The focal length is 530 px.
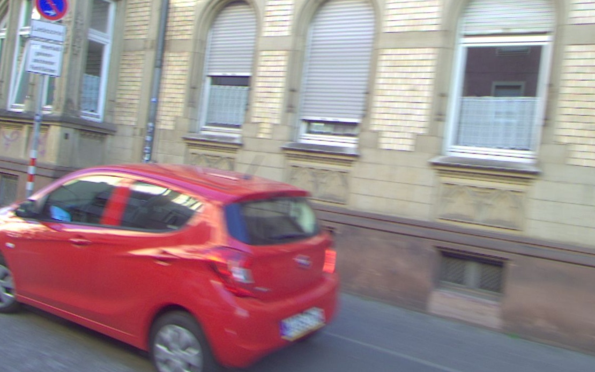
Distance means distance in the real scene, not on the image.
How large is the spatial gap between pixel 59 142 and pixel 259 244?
248 inches

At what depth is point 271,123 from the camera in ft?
25.5

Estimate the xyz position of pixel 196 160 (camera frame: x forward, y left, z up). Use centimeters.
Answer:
(865, 161, 40)

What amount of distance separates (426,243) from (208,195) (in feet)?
10.9

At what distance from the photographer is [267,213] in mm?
3945

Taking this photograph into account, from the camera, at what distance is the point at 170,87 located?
9038 millimetres

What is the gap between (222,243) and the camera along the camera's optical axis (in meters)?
3.63

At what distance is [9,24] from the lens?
32.6 ft

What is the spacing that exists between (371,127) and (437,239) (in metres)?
1.65

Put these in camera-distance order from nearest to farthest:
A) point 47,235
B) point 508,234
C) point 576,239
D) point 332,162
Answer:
1. point 47,235
2. point 576,239
3. point 508,234
4. point 332,162

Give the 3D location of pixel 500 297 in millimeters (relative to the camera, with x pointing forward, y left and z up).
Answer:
(5920, -2329, -1222)

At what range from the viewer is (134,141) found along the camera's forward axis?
30.5 ft

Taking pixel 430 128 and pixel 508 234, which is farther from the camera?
pixel 430 128

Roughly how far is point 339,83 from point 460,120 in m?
1.76

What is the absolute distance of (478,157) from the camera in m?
6.30

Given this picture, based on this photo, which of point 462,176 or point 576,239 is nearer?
point 576,239

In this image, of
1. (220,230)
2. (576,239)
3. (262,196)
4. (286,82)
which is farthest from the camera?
(286,82)

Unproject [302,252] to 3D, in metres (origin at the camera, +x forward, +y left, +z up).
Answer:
(4.02, -0.04, -0.49)

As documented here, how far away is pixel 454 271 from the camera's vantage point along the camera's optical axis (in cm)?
635

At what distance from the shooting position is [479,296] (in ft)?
19.9

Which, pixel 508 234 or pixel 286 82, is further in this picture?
pixel 286 82

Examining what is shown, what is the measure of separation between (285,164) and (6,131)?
5.59 metres

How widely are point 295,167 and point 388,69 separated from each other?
6.06ft
